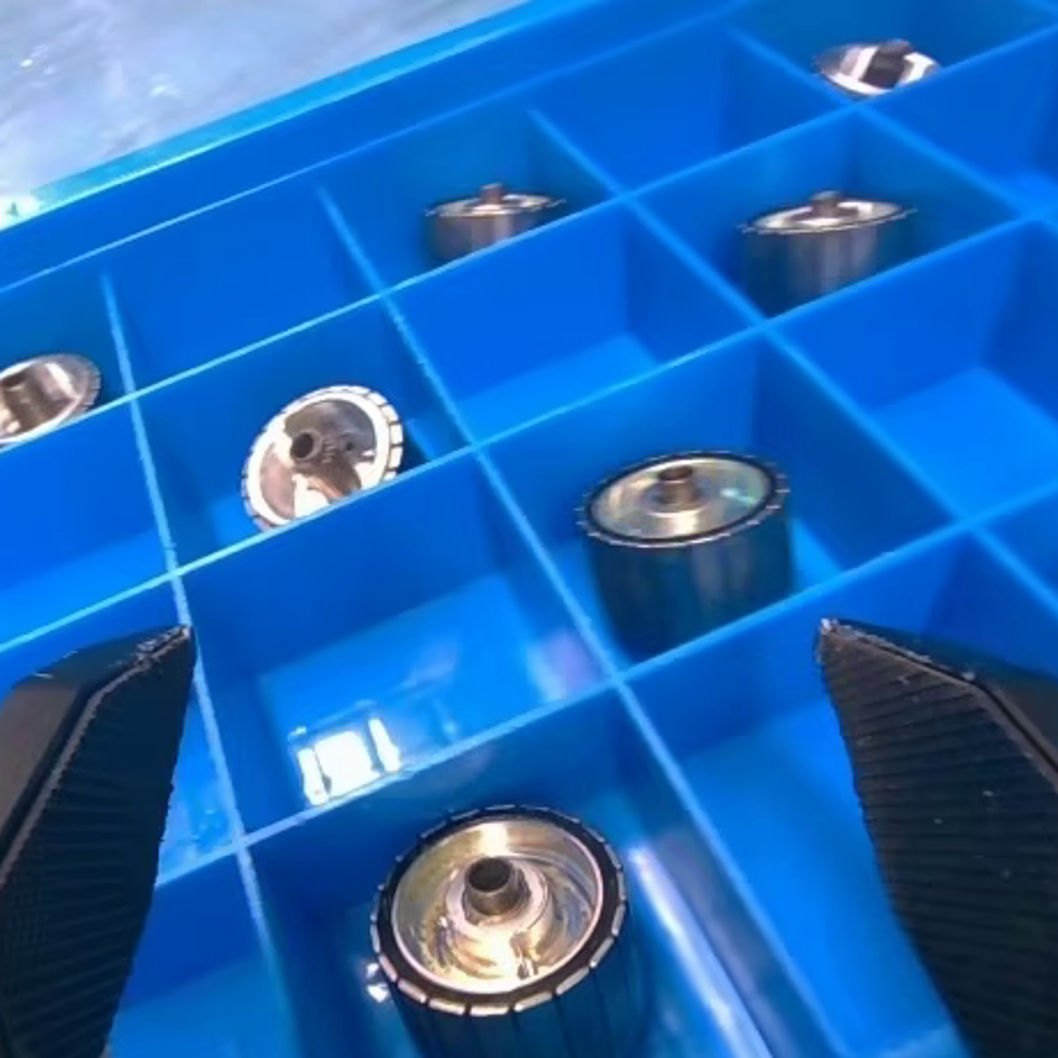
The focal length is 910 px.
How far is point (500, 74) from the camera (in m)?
0.197
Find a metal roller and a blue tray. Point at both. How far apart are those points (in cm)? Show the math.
Metal roller: pixel (500, 925), depth ≈ 11.2 cm
Blue tray: pixel (408, 642), depth ≈ 16.8 cm
Offset in the image plane ≈ 3.1 cm
Depth offset = 16.8 − 11.2 = 5.6 cm
Total distance = √(offset in the image plane² + depth offset²) = √(3.1² + 5.6²) = 6.4 cm
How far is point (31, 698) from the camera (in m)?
0.078
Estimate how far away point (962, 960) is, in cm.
7.7
